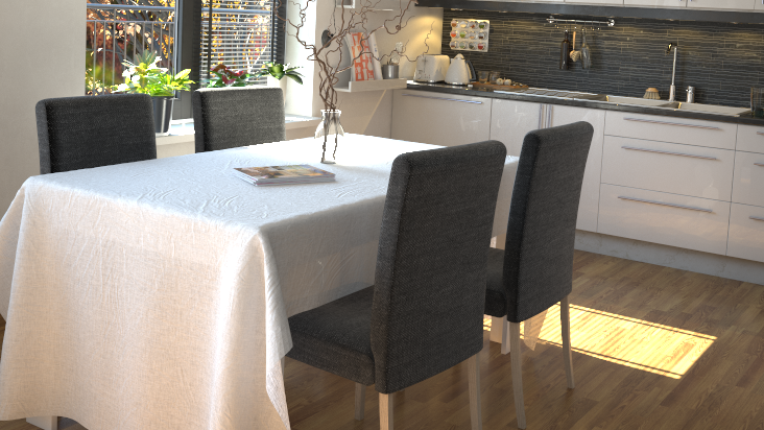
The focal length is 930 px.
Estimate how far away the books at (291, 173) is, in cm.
294.5
